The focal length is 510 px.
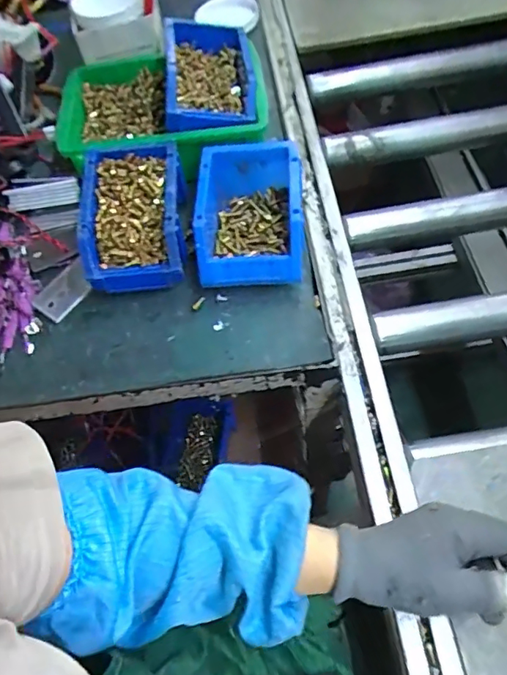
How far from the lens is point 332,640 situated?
48.6cm

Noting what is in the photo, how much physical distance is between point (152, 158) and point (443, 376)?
0.867 metres

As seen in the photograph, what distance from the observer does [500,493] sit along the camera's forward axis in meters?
0.436

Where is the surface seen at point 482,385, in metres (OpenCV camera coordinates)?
(0.585, 0.123, 1.294)

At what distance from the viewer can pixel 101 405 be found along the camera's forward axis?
1.693 feet

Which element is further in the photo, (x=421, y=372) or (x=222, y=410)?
(x=421, y=372)

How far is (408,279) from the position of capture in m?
0.932

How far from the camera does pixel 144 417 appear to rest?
33.50 inches

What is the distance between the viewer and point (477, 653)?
383 millimetres

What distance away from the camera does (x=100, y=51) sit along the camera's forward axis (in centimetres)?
73.0

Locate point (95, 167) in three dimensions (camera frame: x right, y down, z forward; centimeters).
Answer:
(-17.7, -19.1, 56.7)

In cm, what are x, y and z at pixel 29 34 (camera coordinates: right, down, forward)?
(-30.4, -41.2, 68.8)

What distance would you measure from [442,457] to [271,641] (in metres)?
0.224

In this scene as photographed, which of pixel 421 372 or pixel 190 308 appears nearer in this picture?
pixel 190 308

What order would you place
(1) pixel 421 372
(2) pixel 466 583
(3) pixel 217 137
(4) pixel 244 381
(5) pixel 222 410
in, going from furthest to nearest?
(1) pixel 421 372
(5) pixel 222 410
(3) pixel 217 137
(4) pixel 244 381
(2) pixel 466 583

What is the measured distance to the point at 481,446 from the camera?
0.462 meters

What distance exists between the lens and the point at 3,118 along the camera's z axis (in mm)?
668

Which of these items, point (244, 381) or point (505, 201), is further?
point (505, 201)

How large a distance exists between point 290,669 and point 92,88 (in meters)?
0.714

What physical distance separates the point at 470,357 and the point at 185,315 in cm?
83.0

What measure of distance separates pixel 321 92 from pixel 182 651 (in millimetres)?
800

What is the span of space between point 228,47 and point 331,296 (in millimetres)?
393

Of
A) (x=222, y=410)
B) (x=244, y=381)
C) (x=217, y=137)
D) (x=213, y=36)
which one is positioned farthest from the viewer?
(x=222, y=410)
